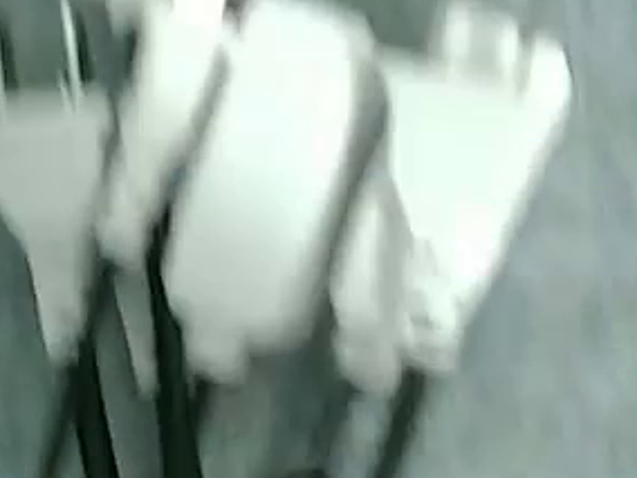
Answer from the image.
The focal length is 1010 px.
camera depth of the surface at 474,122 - 15 cm.
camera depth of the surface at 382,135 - 16 cm.
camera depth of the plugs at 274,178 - 15 cm.
